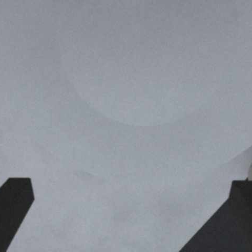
(1) The point at (34, 152) is further than the point at (126, 31) by how much?
Solution: Approx. 0.050 metres.
(2) Tell me the distance between the point at (34, 152) and the point at (29, 213).
Solution: Approx. 0.080 metres.
(3) How far are the point at (126, 31) and the point at (220, 201) from each other?
Solution: Approx. 0.199 metres.
(4) Estimate the distance between the camera and the point at (230, 54).
Solution: Approx. 0.193 metres.
(5) camera-to-point at (220, 201) minus camera-to-point at (12, 50)?
Solution: Approx. 0.071 metres.
